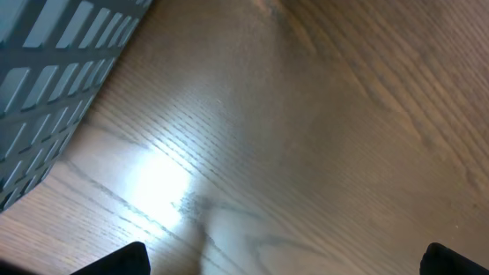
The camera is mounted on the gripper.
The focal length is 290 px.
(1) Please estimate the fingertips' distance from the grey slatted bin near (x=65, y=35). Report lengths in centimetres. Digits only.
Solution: 16.1
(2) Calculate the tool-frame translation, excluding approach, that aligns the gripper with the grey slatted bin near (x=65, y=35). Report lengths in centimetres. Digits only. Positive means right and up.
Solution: (-11.5, 6.5)
